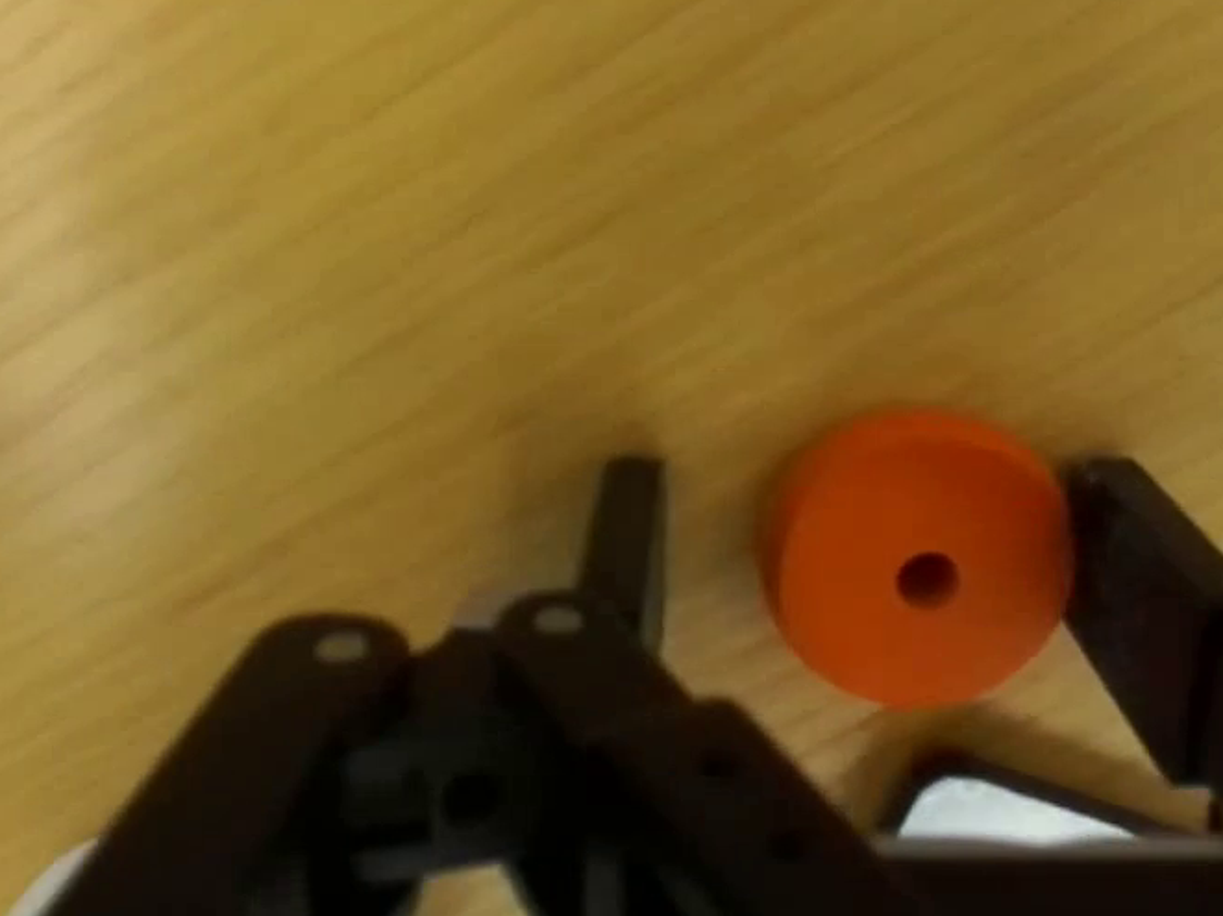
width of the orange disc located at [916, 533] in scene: 3.6 cm.
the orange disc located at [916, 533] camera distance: 15.7 cm.
